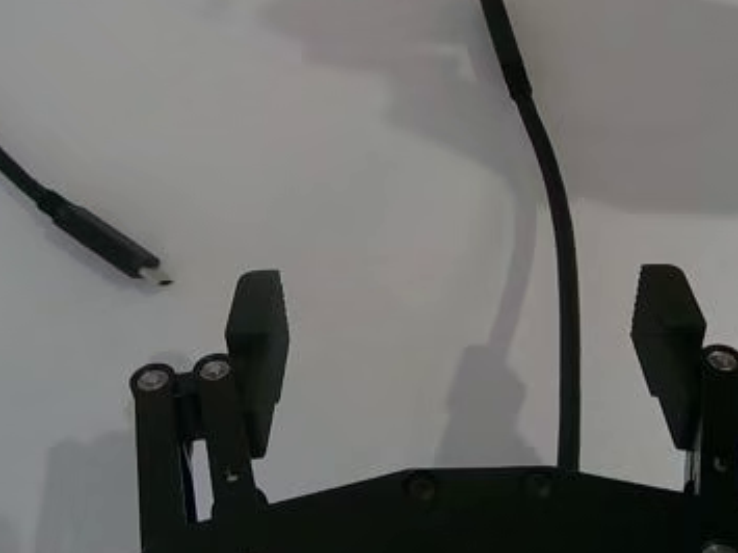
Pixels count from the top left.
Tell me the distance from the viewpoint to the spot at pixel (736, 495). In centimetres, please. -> 13 cm
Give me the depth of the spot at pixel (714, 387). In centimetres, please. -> 14 cm
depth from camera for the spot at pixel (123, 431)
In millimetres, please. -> 204 mm
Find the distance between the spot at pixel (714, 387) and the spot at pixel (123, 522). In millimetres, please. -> 135 mm
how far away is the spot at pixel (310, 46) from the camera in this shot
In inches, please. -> 9 in
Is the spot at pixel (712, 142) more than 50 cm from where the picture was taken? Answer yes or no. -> no
